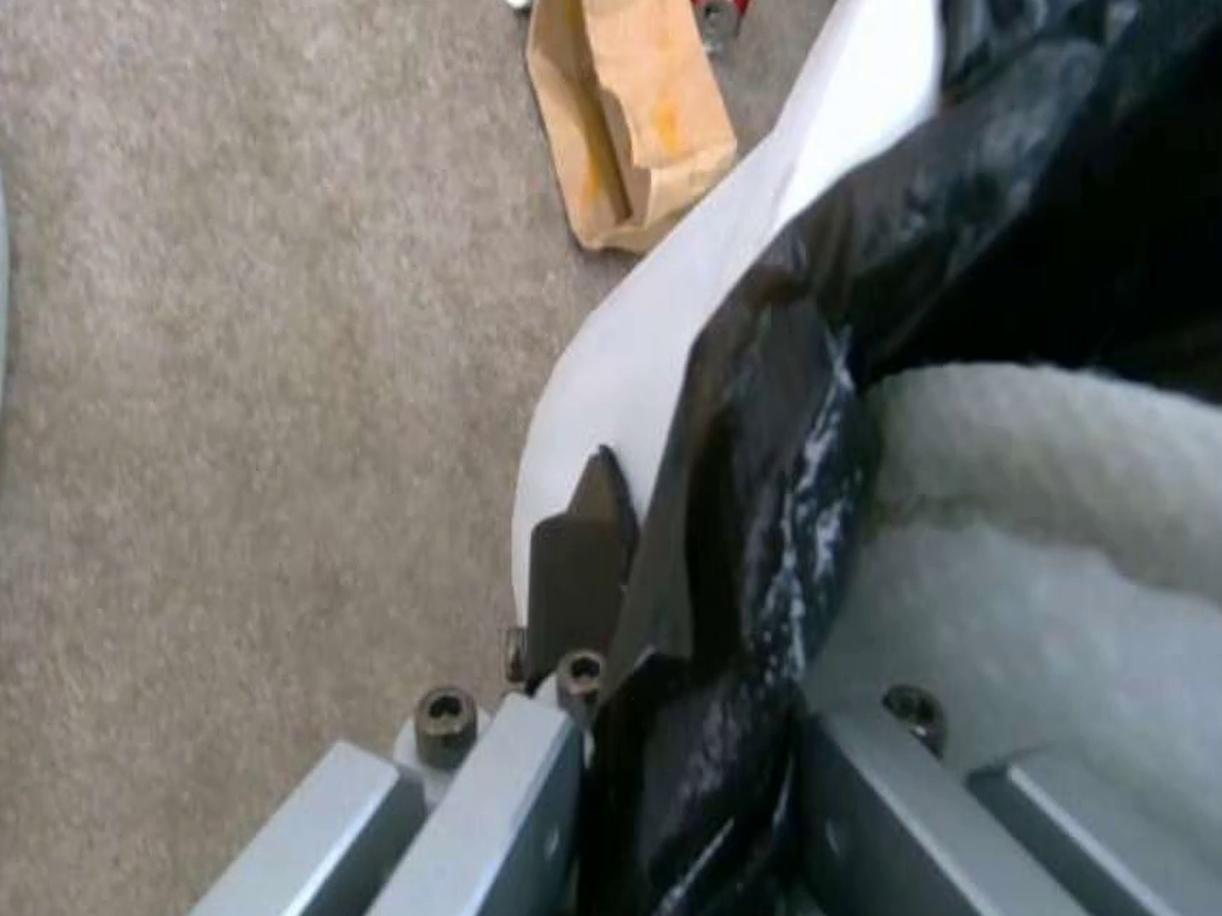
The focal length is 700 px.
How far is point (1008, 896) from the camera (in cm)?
6.4
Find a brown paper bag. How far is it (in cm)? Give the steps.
Position in the image: (638, 130)
Edges: (547, 133), (718, 86)
Span in pixels = sqrt((718 - 547)^2 + (133 - 86)^2) = 177 px
Actual span ≈ 12.1 cm
Distance = focal length * actual span / span in pixels = 700 * 12.1 / 177 = 47.9 cm
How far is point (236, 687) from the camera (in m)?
0.31
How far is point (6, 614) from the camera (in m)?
0.27
